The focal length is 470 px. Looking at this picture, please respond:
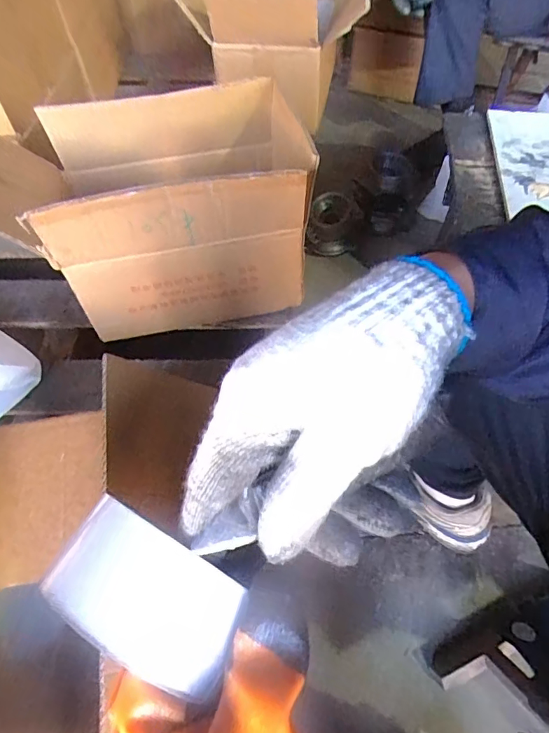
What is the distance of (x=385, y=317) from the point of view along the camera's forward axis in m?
0.168

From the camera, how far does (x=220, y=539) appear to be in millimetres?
191

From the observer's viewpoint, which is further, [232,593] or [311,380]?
[232,593]

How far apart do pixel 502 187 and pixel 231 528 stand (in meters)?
0.767

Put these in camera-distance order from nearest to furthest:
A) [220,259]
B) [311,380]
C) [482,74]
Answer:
[311,380] < [220,259] < [482,74]

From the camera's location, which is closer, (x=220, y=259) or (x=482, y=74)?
(x=220, y=259)

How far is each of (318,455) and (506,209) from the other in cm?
72.3

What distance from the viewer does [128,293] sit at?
0.658m

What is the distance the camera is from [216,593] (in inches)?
7.45

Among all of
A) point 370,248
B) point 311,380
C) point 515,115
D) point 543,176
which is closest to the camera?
point 311,380

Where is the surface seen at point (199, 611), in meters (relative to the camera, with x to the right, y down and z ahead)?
(-0.029, 0.095, 0.184)

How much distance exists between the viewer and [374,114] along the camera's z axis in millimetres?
1675

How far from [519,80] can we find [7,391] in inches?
67.21

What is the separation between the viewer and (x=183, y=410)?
0.369 meters

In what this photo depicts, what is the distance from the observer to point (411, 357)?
6.57 inches

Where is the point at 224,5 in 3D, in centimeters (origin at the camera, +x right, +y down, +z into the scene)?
(-10.1, -72.9, 95.6)

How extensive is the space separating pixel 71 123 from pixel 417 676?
0.885m

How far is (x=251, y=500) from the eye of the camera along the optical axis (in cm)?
19.2

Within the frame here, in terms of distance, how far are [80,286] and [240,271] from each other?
8.52 inches

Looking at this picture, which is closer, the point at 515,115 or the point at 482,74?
the point at 515,115

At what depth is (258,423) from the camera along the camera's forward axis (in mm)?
174

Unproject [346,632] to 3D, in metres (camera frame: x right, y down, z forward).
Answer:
(0.098, 0.360, 0.640)

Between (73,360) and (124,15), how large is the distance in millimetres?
1083
